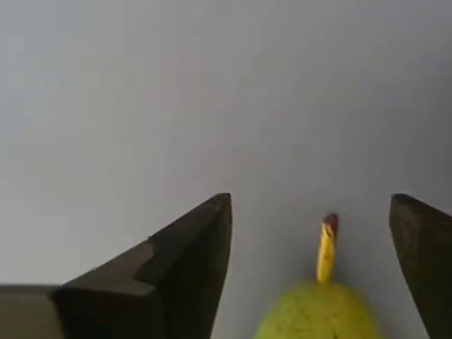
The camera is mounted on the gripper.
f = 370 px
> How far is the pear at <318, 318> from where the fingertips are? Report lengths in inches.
approx. 1.2 inches
